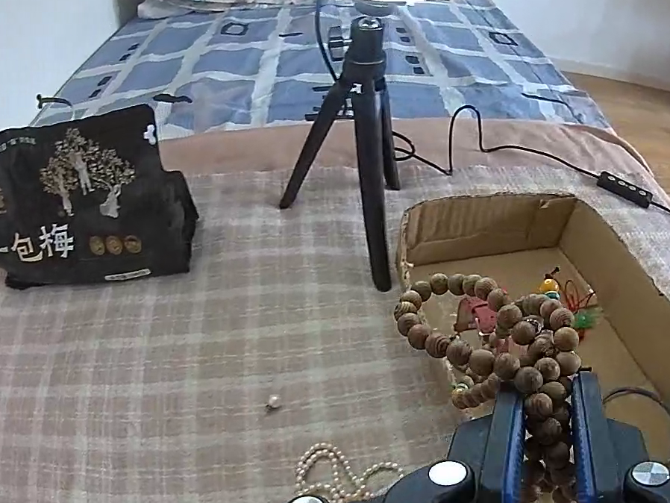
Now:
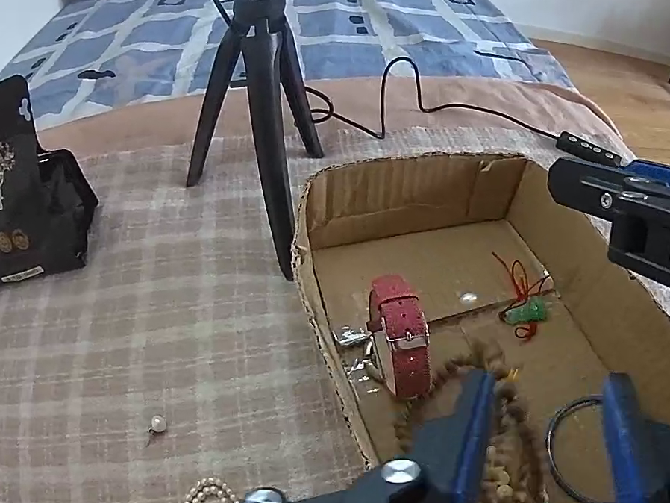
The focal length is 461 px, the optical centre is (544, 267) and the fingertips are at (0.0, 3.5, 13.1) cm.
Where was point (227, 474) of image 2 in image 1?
[336, 440]
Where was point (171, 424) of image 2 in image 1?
[286, 401]
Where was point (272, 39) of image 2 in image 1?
[376, 96]
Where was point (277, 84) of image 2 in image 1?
[379, 133]
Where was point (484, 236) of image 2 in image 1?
[541, 260]
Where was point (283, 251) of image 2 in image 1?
[379, 267]
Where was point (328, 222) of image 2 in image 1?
[417, 245]
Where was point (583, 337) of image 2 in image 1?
[621, 342]
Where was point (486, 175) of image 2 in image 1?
[544, 210]
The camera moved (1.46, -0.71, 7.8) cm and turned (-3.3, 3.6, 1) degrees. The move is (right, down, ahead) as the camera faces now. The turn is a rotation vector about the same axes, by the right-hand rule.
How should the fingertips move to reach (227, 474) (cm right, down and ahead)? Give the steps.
Same point in image 1: (336, 440)
Lens distortion: too large to triangulate
Depth by eye ≈ 17.2 cm
Right of the camera ≈ -15.9 cm
Down from the camera ≈ 10.3 cm
From the fingertips = (right, down, depth) - fingertips = (-15.9, 10.3, 17.2) - (0.0, 3.5, 13.1) = (-15.9, 6.8, 4.1) cm
Between the fingers? no
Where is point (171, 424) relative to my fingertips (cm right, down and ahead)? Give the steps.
Same point in image 1: (286, 401)
Lens distortion: too large to triangulate
Depth by eye ≈ 17.3 cm
Right of the camera ≈ -19.7 cm
Down from the camera ≈ 8.3 cm
From the fingertips = (right, down, depth) - fingertips = (-19.7, 8.3, 17.3) - (0.0, 3.5, 13.1) = (-19.7, 4.8, 4.2) cm
Between the fingers? no
